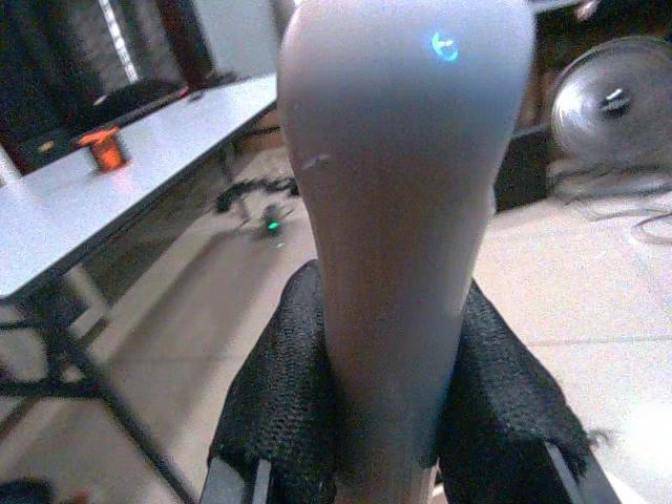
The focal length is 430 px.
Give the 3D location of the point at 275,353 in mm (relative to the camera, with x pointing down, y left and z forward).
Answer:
(15, 9, 63)

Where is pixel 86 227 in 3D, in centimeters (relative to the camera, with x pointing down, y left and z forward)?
(-4.0, 38.6, 64.6)

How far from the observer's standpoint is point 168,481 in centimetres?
76.0

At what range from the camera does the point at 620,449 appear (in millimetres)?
809

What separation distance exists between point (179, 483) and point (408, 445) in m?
0.858

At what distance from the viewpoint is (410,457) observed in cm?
6.7

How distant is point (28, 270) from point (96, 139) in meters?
0.472

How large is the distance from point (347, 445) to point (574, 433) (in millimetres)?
33

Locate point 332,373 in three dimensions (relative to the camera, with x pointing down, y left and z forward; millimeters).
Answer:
(17, 1, 62)

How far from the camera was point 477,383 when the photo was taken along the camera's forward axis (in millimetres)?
58

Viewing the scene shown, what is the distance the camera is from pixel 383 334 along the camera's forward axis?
6.0cm

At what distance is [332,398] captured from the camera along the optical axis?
0.060 metres

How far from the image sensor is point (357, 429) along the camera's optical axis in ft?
0.215

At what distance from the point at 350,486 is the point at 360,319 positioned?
3.3 cm

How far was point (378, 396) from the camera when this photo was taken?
6.3cm

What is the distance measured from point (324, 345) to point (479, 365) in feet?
0.073

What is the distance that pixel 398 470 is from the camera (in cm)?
6.9

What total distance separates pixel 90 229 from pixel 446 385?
691 millimetres
